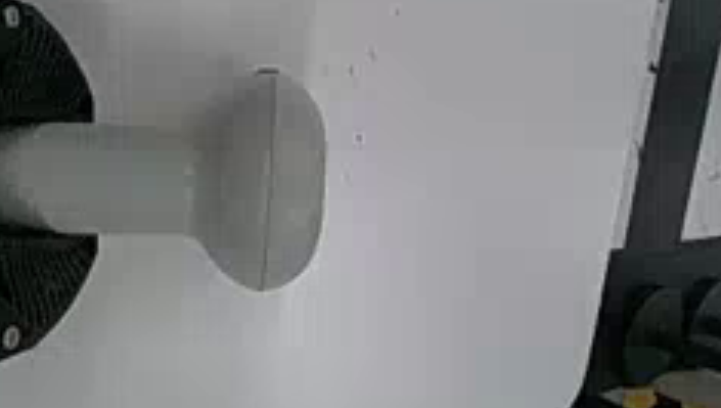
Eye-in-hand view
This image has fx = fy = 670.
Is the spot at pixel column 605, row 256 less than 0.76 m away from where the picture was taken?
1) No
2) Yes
2
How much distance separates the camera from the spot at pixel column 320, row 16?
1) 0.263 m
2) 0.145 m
1
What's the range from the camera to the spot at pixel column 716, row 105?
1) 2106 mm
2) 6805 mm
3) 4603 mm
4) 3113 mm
1
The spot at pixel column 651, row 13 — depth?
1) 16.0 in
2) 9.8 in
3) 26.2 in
1
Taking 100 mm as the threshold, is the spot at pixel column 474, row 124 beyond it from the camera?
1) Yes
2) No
1
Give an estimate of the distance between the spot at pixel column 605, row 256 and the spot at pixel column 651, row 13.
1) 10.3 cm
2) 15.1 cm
2
